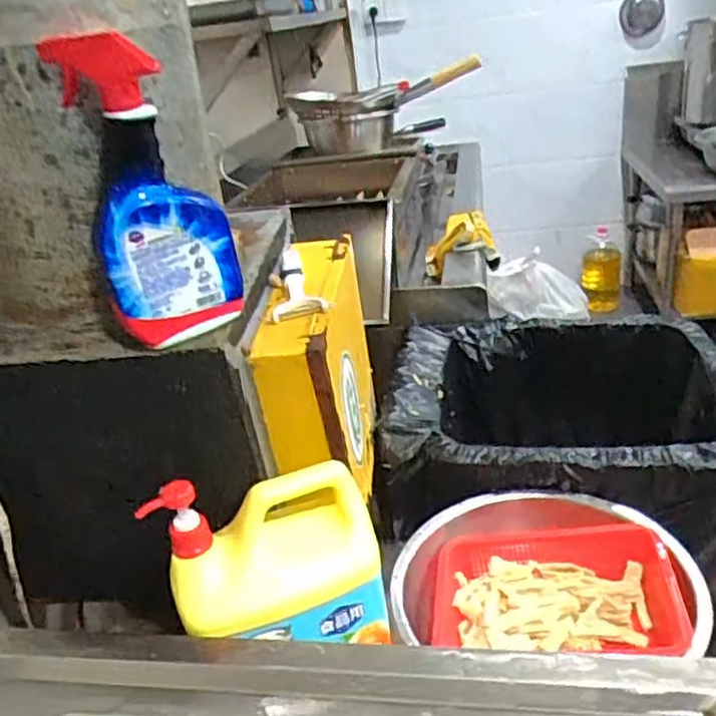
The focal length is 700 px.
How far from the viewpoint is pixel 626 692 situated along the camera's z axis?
537 millimetres

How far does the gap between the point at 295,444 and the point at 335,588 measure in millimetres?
173

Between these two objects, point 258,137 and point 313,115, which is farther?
point 258,137

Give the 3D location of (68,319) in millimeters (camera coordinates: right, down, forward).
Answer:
(-299, -40, 720)

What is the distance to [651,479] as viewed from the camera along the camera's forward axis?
896 mm

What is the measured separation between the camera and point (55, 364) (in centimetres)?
70.2

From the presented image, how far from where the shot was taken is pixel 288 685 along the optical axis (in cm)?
58.5

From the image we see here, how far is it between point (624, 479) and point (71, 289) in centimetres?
69.9

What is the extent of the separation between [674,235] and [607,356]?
1.480m

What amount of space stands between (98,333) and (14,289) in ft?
0.307

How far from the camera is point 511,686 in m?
0.555

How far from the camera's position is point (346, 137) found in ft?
6.356

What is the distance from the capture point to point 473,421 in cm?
129.1

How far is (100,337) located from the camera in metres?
0.719

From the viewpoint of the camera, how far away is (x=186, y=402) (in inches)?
28.66

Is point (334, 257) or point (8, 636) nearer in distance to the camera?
point (8, 636)

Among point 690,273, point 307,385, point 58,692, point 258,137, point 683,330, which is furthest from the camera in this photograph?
point 258,137

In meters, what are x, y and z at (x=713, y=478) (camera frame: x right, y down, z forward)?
(0.453, 0.154, 0.887)

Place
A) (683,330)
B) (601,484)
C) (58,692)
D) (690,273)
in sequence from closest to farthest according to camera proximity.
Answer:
(58,692) → (601,484) → (683,330) → (690,273)

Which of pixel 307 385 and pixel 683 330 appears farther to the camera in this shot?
pixel 683 330

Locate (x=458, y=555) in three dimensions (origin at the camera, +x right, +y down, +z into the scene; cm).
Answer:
(12.9, 25.2, 89.0)

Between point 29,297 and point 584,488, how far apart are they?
0.703m

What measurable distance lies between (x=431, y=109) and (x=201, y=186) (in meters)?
2.232
